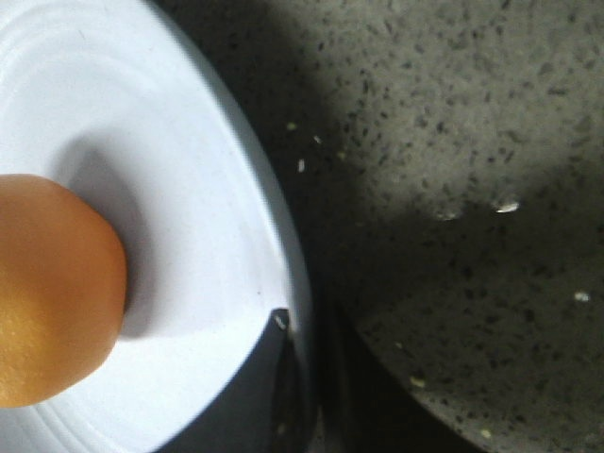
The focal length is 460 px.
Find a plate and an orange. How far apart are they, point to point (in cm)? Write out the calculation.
Plate: at (116, 112), depth ≈ 15.1 cm
Orange: at (61, 254), depth ≈ 13.9 cm
Difference across the image ≈ 4.6 cm
Depth difference = 15.1 − 13.9 = 1.2 cm
Total distance = √(difference across the image² + depth difference²) = √(4.6² + 1.2²) = 4.8 cm
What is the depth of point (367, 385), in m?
0.078
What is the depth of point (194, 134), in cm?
13.4
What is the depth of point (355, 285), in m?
0.124
